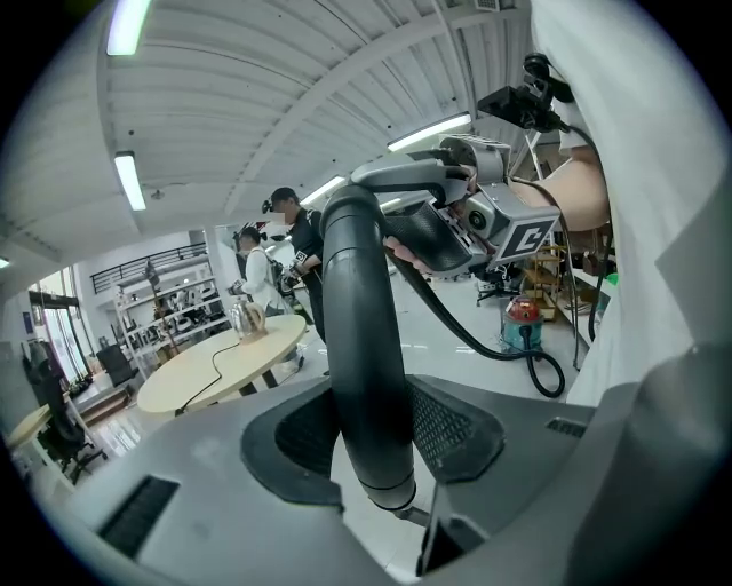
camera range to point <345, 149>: 2.4 m.
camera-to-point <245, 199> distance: 2.8 m.
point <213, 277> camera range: 2.8 m.
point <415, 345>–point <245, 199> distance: 4.0 m.
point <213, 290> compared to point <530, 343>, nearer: Point <530, 343>.
